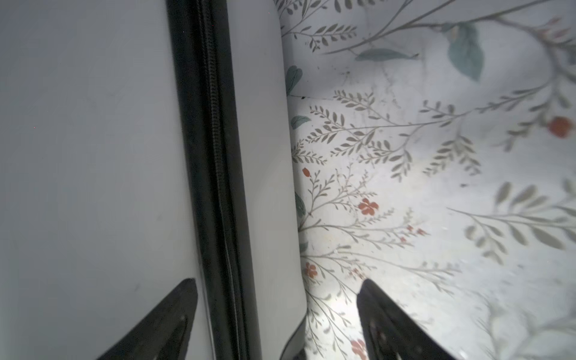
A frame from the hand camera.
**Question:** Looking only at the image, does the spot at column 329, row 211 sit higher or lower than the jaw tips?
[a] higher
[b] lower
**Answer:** [a] higher

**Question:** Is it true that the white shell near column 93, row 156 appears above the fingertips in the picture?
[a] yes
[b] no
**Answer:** [a] yes

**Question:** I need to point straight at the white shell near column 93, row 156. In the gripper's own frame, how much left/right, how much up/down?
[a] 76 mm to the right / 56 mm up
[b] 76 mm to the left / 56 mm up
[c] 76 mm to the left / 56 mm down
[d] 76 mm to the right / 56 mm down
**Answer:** [b] 76 mm to the left / 56 mm up

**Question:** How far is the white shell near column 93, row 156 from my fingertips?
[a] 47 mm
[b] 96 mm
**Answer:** [b] 96 mm

